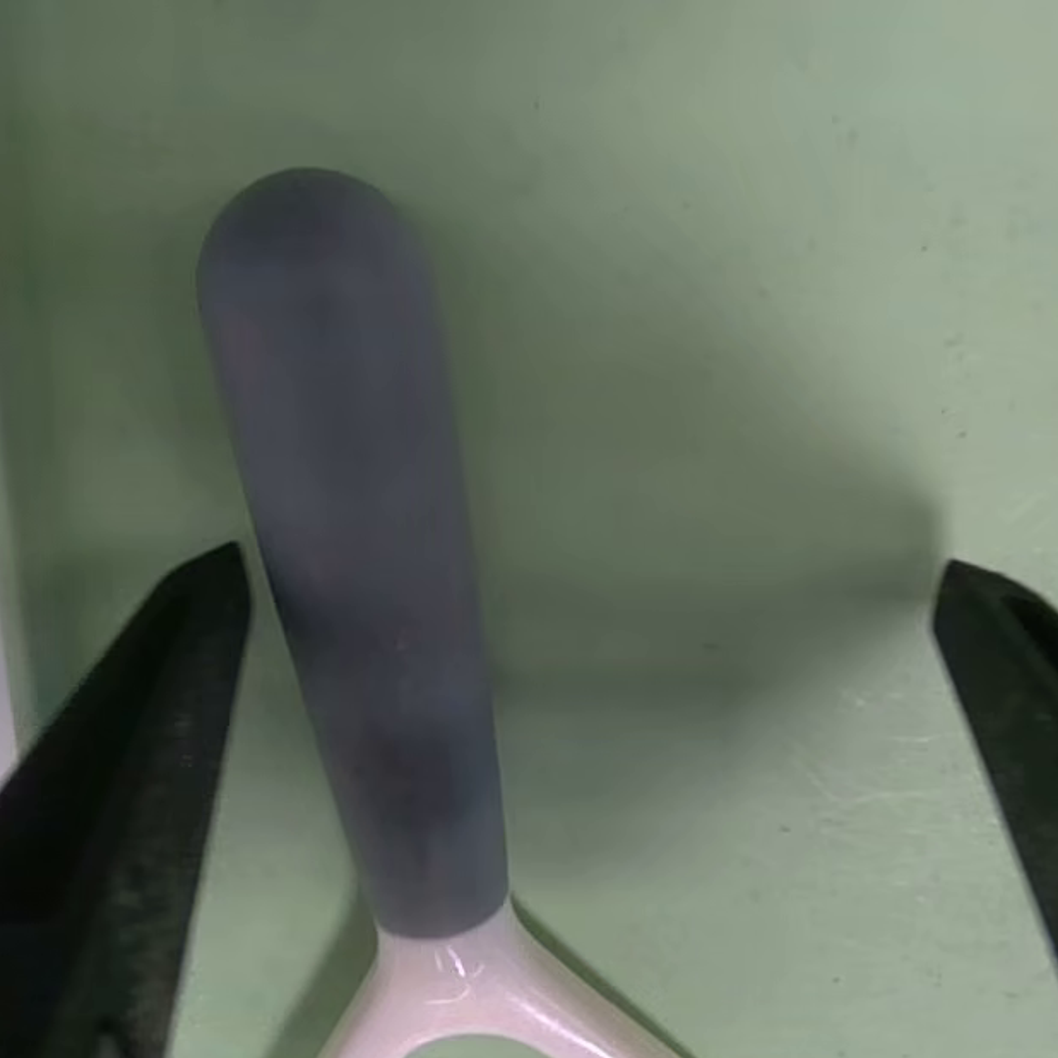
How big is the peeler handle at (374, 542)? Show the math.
Actual span: about 8.9 cm
Edge pixels: (285, 171), (468, 929)
Span in the image = sqrt((468 - 285)^2 + (929 - 171)^2) = 780 px
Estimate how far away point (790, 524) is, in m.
0.133
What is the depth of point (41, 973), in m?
0.072
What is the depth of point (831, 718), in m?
0.140
